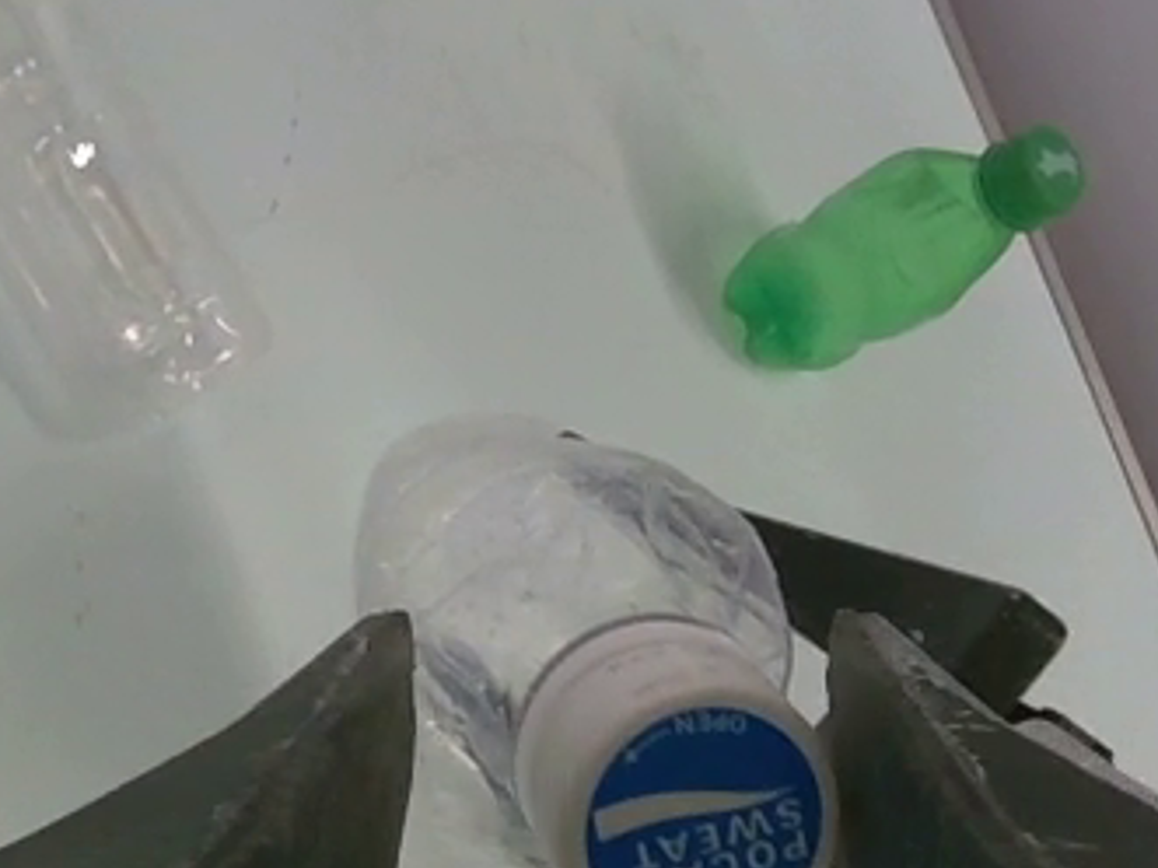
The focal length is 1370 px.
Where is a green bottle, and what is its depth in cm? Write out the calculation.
Location: (914, 229)
Opposite edges: (864, 177), (946, 307)
Size in the image = √((946 − 864)² + (307 − 177)²) = 154 px
Actual size ≈ 5.7 cm
Distance = focal length × actual size / size in the image = 1370 × 5.7 / 154 = 50.7 cm
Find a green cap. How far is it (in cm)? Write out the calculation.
Location: (1030, 176)
Opposite edges: (984, 204), (1078, 157)
Size in the image = √((1078 − 984)² + (204 − 157)²) = 105 px
Actual size ≈ 3.3 cm
Distance = focal length × actual size / size in the image = 1370 × 3.3 / 105 = 43.1 cm
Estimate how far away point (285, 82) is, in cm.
49.2
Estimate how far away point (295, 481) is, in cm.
46.2
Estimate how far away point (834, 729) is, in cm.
14.3
